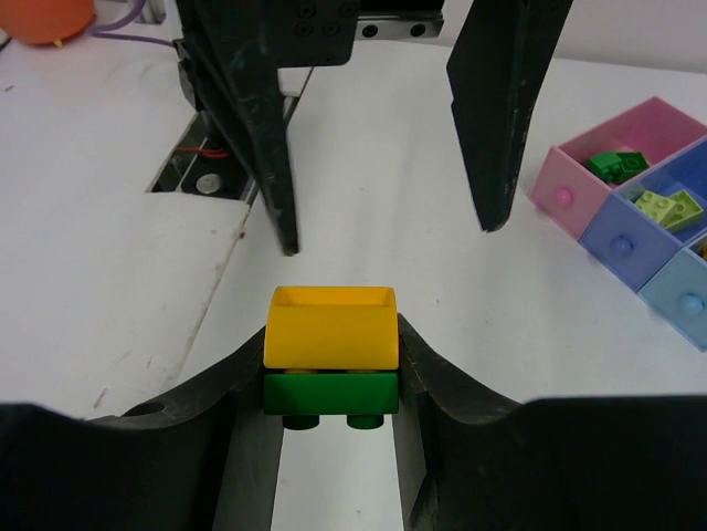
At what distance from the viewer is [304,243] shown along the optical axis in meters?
0.46

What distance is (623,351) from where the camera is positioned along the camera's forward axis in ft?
1.28

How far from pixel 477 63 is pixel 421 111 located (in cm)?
45.3

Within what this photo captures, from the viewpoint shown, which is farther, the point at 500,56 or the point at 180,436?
the point at 500,56

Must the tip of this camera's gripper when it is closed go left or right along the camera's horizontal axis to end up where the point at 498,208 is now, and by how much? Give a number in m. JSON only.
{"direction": "right", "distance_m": 0.056}

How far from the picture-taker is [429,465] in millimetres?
66

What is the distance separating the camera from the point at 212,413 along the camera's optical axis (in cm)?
7.2

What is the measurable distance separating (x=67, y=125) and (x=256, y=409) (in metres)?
0.65

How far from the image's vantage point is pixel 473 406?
73mm

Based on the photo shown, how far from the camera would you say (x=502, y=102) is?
144mm

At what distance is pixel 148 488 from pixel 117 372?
38.3 cm

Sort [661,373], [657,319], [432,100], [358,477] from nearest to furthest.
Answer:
[358,477] < [661,373] < [657,319] < [432,100]

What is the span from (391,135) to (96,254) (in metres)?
0.37

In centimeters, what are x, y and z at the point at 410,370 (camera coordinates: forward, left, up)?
(9.7, -1.2, -2.2)

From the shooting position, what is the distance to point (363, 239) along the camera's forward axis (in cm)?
46.3

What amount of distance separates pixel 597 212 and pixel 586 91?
28.5 cm

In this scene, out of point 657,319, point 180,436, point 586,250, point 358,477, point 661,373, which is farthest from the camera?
point 586,250

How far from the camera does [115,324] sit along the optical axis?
0.41 m

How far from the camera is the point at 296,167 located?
1.728ft

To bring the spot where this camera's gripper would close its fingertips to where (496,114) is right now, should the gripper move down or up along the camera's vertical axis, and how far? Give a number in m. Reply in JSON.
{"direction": "up", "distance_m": 0.072}

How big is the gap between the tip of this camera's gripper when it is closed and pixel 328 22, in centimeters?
10.9

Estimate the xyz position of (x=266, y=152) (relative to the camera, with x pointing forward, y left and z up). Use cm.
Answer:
(12.7, 2.6, 3.4)

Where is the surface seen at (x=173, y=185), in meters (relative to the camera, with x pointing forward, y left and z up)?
(0.513, 0.214, 0.098)

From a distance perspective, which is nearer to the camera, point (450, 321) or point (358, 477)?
point (358, 477)

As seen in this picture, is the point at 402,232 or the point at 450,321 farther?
the point at 402,232

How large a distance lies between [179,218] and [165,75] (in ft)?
0.96

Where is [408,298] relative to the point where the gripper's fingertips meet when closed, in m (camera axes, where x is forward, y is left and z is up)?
(0.274, -0.056, -0.009)
